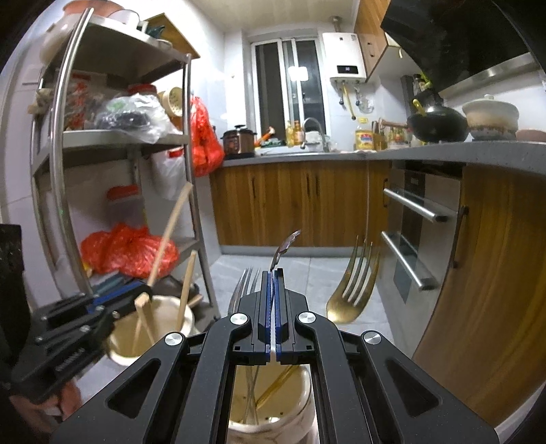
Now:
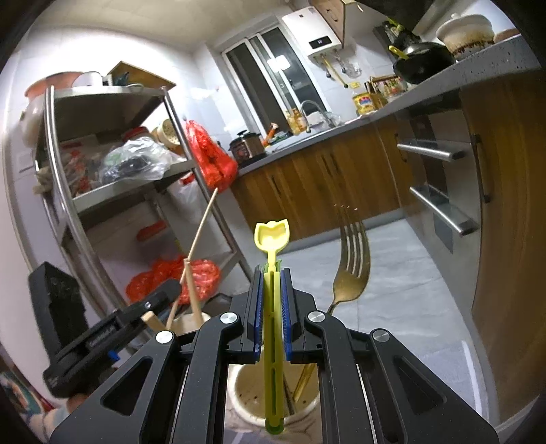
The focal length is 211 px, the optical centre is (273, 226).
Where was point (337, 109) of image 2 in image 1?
[336, 136]
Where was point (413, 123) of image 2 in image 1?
[408, 176]
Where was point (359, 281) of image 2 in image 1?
[354, 308]
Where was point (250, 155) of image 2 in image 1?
[239, 151]
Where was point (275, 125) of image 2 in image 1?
[272, 130]
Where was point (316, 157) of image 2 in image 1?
[301, 174]
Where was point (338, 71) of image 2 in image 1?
[352, 102]
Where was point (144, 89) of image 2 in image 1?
[171, 49]
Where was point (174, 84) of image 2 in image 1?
[198, 56]
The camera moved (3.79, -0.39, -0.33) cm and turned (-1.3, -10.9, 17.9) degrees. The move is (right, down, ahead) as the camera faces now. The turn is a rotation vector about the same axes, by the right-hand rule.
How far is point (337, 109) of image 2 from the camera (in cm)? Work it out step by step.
In image 1: (336, 136)
Lens distortion: too large to triangulate
Estimated depth ≈ 165.2 cm
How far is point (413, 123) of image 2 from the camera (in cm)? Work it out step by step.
In image 1: (408, 176)
Lens distortion: too large to triangulate
Estimated depth ≈ 55.9 cm
